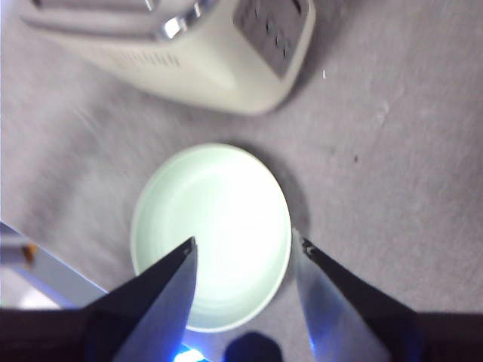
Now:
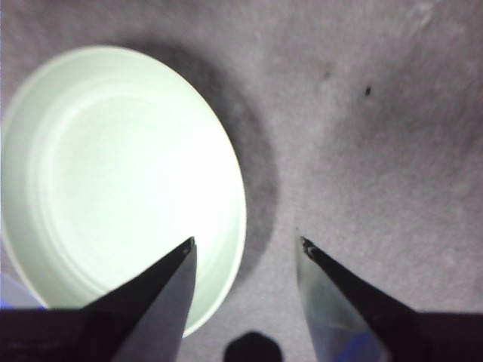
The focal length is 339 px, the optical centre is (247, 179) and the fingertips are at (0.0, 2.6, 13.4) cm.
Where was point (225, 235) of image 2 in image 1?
[276, 253]
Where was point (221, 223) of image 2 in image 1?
[274, 243]
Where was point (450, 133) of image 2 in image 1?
[404, 177]
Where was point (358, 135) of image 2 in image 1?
[353, 183]
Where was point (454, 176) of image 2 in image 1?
[411, 201]
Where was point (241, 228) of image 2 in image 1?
[287, 246]
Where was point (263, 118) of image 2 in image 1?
[298, 178]
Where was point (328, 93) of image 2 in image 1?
[334, 162]
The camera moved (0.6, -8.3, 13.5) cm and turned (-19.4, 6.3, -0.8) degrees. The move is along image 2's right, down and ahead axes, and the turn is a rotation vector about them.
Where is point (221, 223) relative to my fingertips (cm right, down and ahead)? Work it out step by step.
In image 1: (274, 243)
Lens distortion: small
Without the rotation = (274, 243) rotated by (19.4, -6.3, 0.8) degrees = (236, 127)
Parallax in y = 127 - 223 = -96 px
Pixels from centre = 127 - 179 = -52 px
Depth = (focal length * move down - pixels from centre * move ahead) / parallax = (339 * (-8.3) - (-52) * 13.5) / (-96) = (-2813.7 - (-702)) / (-96) = -2111.7 / (-96) = 22.0 cm
Right of the camera = (x - centre x) * depth / focal length = (221 - 247) * 22.0 / 339 = -1.7 cm
Down from the camera = (y - centre y) * depth / focal length = (223 - 179) * 22.0 / 339 = 2.9 cm
Offset = (right, down, depth) - fingertips = (-1.7, 2.9, 22.0) - (0.0, 2.6, 13.4) = (-1.7, 0.3, 8.6) cm
Would closing now pinch that exact spot? no
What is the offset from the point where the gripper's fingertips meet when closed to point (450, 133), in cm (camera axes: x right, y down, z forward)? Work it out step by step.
In image 1: (404, 177)
Lens distortion: small
Without the rotation = (404, 177) rotated by (19.4, -6.3, 0.8) degrees = (369, 62)
Parallax in x = 369 - 450 = -81 px
Pixels from centre = 369 - 247 = 122 px
Depth = (focal length * move right - pixels from centre * move ahead) / parallax = (339 * 0.6 - 122 * 13.5) / (-81) = (203.4 - 1647) / (-81) = -1443.6 / (-81) = 17.8 cm
Right of the camera = (x - centre x) * depth / focal length = (450 - 247) * 17.8 / 339 = 10.7 cm
Down from the camera = (y - centre y) * depth / focal length = (133 - 179) * 17.8 / 339 = -2.4 cm
Offset = (right, down, depth) - fingertips = (10.7, -2.4, 17.8) - (0.0, 2.6, 13.4) = (10.7, -5.0, 4.4) cm
Would closing now pinch that exact spot? no
